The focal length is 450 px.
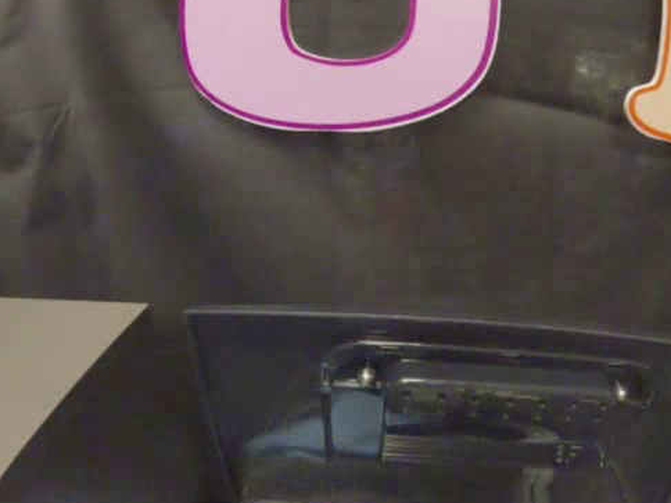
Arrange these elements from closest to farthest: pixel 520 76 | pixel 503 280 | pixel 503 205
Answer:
pixel 520 76, pixel 503 205, pixel 503 280

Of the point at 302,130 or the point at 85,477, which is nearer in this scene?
the point at 85,477

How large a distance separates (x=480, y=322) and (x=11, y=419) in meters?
0.237

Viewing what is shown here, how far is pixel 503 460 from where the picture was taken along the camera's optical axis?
0.812ft

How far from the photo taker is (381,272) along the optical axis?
1.420ft

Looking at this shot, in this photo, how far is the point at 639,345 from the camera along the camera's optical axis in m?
0.202

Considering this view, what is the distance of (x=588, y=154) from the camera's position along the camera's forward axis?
332 millimetres

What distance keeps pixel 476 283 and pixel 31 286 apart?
20.57 inches

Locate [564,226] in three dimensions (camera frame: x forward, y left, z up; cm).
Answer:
(36.9, -20.0, 3.4)

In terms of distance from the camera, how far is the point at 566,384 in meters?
0.211

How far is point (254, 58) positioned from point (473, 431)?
36.7 cm

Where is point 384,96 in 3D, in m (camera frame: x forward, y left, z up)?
(0.349, -0.035, 0.146)

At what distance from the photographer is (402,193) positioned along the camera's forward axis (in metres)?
0.392

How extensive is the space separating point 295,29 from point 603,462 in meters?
0.440

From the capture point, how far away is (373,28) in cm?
32.1

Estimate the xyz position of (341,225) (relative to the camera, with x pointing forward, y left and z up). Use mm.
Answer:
(420, -5, 28)

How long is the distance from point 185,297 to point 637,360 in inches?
17.73

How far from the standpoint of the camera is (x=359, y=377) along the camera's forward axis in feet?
0.799

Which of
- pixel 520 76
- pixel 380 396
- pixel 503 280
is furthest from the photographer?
pixel 503 280

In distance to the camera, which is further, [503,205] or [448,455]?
[503,205]

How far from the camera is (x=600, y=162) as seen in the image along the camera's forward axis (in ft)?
1.090

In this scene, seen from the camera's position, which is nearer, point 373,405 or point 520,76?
point 373,405

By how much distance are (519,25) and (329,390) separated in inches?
13.07
